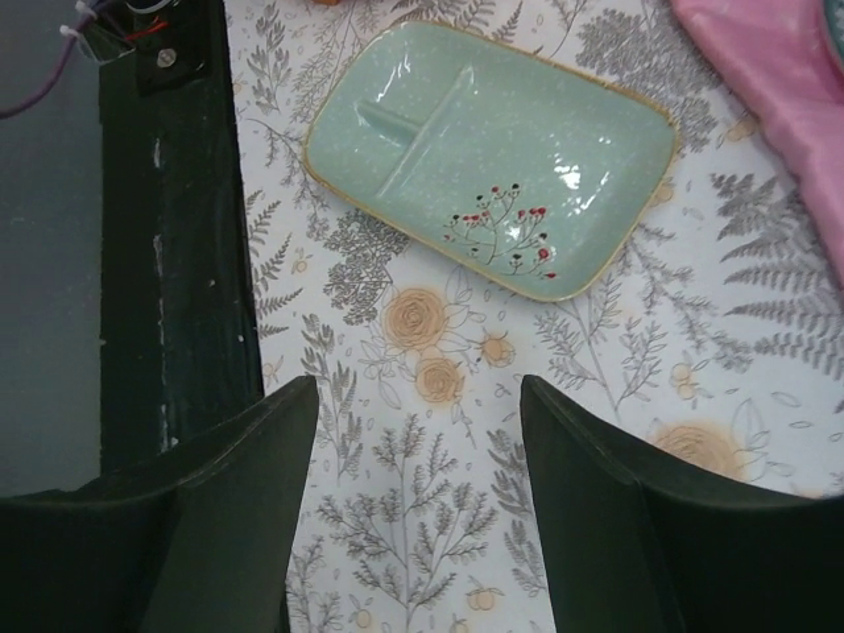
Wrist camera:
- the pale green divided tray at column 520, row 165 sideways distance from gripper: 6.2 cm right
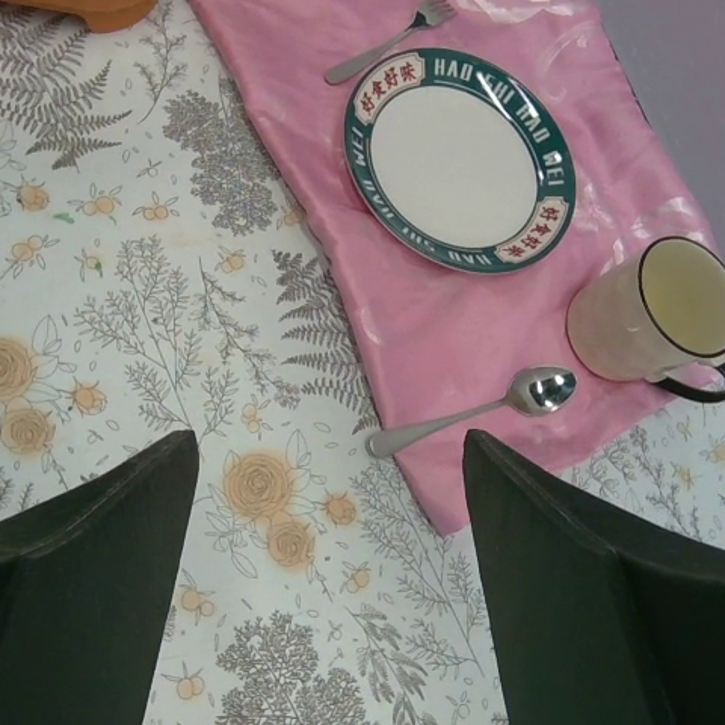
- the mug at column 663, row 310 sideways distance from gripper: 22.2 cm right
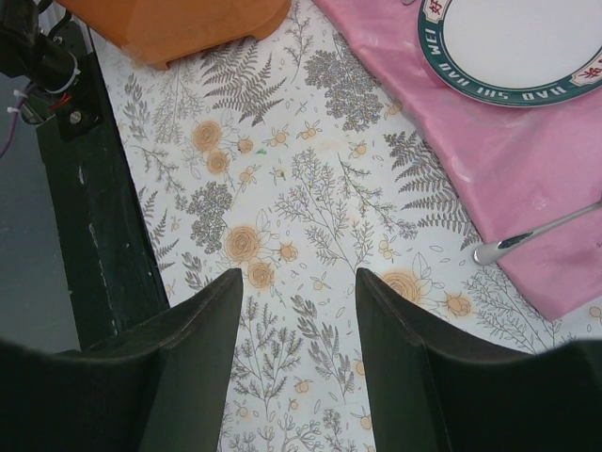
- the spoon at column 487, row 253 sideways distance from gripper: 16.9 cm right
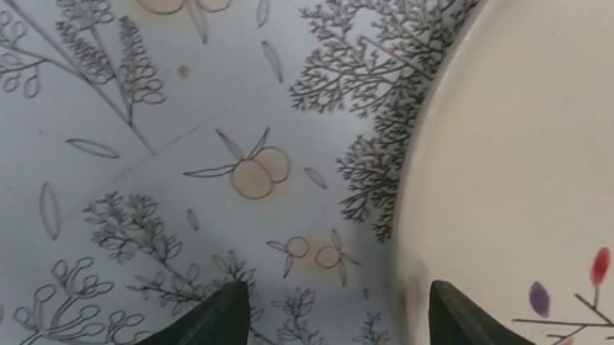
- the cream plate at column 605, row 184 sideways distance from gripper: 7.5 cm right
